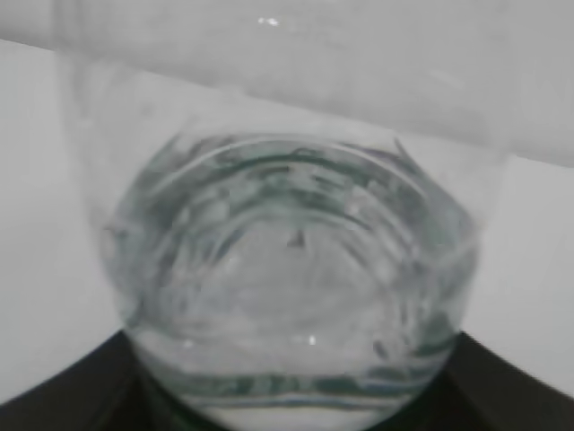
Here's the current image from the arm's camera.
How far away from the viewer does the spot at <375, 39> sit?
Answer:
35.9 centimetres
From where this photo was taken, how far away is the spot at <380, 49>?
Answer:
36.2 centimetres
Which sits further from the lens, the spot at <362, 75> or the spot at <481, 280>?
Answer:
the spot at <362, 75>
The spot at <4, 278> or the spot at <236, 40>: which one is nearer the camera?
Answer:
the spot at <4, 278>
how far away is the spot at <364, 92> from the camera in this shot
Answer:
38.5 centimetres
How long would a straight line from the spot at <4, 278> to the spot at <236, 40> be?
Answer:
28.1 centimetres
